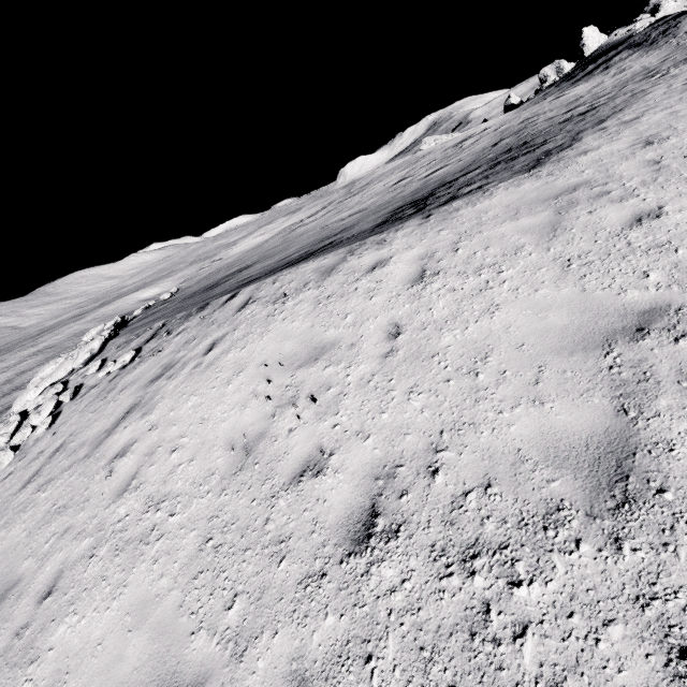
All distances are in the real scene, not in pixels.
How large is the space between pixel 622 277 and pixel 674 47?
23.1 m

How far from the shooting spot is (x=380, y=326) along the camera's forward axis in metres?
5.57

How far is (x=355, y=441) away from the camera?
13.6 feet

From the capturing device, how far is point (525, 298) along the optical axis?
4699 mm

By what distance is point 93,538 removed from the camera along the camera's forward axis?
15.9 ft

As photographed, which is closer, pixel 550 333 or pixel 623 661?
pixel 623 661

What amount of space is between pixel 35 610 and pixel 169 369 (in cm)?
431

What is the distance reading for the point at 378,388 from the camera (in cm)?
466

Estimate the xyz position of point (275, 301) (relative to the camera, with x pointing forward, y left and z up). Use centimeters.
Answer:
(750, 149, 93)

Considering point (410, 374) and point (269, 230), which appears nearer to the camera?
point (410, 374)

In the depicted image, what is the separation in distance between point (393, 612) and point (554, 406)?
2.38 metres

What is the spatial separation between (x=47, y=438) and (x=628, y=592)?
11.0 metres

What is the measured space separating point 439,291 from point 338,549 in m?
3.99

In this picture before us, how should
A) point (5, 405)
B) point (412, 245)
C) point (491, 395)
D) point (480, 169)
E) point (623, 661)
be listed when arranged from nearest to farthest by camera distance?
point (623, 661), point (491, 395), point (412, 245), point (480, 169), point (5, 405)

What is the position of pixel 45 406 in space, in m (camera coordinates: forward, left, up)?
(9.93, 8.61, -1.82)

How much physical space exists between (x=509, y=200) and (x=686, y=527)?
6.55m

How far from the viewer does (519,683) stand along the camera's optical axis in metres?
2.18

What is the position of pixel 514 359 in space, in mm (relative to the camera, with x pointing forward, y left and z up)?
(4039, -2013, -183)

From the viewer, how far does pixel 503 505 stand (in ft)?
9.71

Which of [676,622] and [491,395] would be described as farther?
[491,395]

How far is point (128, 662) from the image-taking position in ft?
11.1

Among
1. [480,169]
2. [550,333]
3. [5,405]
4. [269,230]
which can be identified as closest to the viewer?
[550,333]

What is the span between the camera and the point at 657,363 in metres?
3.30
